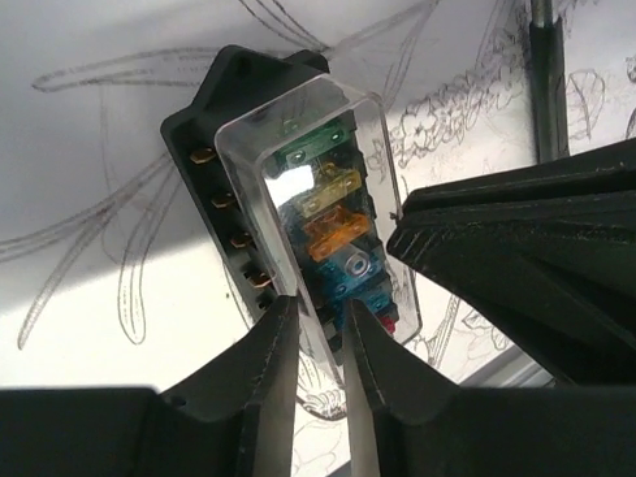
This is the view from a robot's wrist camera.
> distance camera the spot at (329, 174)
~135 mm.
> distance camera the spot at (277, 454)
~85 mm.
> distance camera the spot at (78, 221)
~138 mm.
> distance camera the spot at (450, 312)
~267 mm.
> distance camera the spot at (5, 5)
~110 mm.
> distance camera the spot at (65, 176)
~131 mm.
